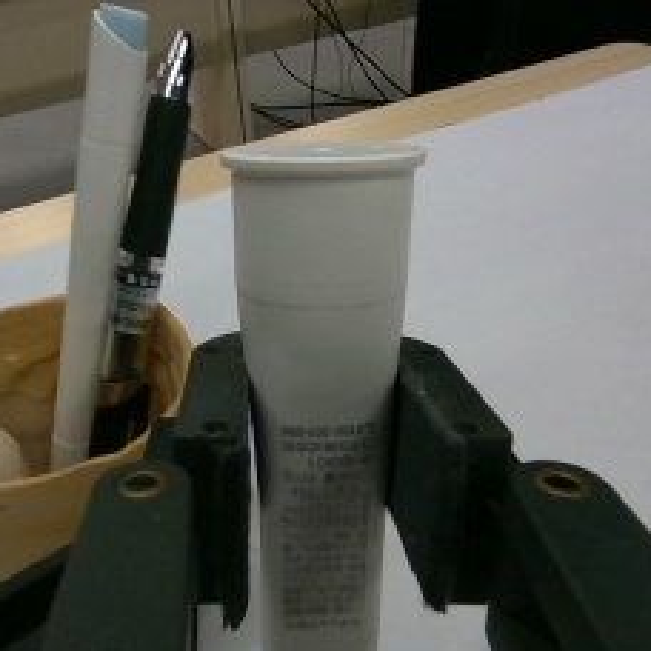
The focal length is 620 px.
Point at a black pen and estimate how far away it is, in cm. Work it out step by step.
Pixel: (121, 415)
Edges: (122, 241), (167, 247)
Apparent size = sqrt((167 - 122)^2 + (247 - 241)^2) = 45 px
Real size ≈ 1.2 cm
Depth = focal length * real size / apparent size = 620 * 1.2 / 45 = 16.5 cm
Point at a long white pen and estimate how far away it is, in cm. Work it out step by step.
Pixel: (112, 107)
Edges: (72, 234), (117, 239)
Apparent size = sqrt((117 - 72)^2 + (239 - 234)^2) = 45 px
Real size ≈ 1.1 cm
Depth = focal length * real size / apparent size = 620 * 1.1 / 45 = 15.2 cm
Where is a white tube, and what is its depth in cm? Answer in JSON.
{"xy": [324, 195], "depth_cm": 7.7}
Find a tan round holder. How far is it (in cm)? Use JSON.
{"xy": [15, 523], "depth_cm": 13.3}
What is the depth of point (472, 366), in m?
0.25
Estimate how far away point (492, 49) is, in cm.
134.1
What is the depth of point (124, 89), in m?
0.14
